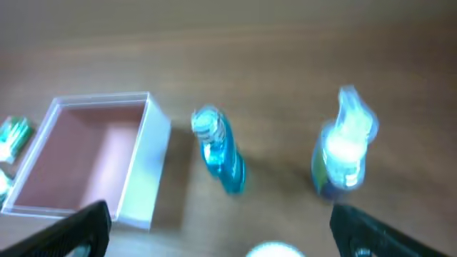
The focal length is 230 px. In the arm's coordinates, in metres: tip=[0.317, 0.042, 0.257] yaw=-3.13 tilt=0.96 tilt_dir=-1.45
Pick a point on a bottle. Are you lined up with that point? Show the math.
Bottle: at (211, 128)
Spot straight below the gripper: (257, 246)
Gap right in the picture ≈ -0.032 m
Gap up in the picture ≈ 0.098 m
Picture right, in the arm's axes = (cos(yaw), sin(yaw)) = (cos(-3.13), sin(-3.13)) = (-1.000, -0.012)
Picture up, in the arm's axes = (-sin(yaw), cos(yaw)) = (0.012, -1.000)
Move = gap right * picture right + gap up * picture up = -0.032 * (-1.000, -0.012) + 0.098 * (0.012, -1.000) = (0.033, -0.098) m
New position = tip + move = (0.317, 0.042) + (0.033, -0.098) = (0.350, -0.056) m
Distance to move = sqrt(0.033^2 + (-0.098)^2) = 0.103 m
Lined up (within 0.02 m)? 0.103 >= 0.02, so no
